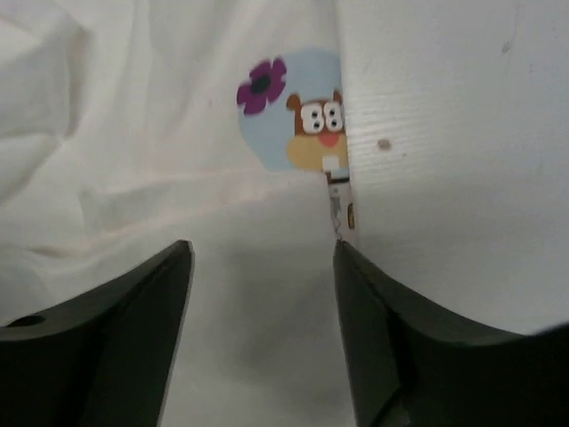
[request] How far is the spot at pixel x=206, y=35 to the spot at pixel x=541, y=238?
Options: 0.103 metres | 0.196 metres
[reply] 0.196 metres
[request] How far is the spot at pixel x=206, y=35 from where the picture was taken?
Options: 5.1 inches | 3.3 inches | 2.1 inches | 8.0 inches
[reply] 8.0 inches
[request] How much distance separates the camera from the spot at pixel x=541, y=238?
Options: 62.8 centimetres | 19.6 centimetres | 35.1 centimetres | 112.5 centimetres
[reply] 19.6 centimetres
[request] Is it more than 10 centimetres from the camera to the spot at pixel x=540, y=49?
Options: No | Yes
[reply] Yes
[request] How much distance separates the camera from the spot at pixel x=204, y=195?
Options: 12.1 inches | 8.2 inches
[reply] 8.2 inches
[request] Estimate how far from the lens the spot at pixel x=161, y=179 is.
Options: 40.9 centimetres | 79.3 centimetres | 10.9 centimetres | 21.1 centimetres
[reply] 21.1 centimetres
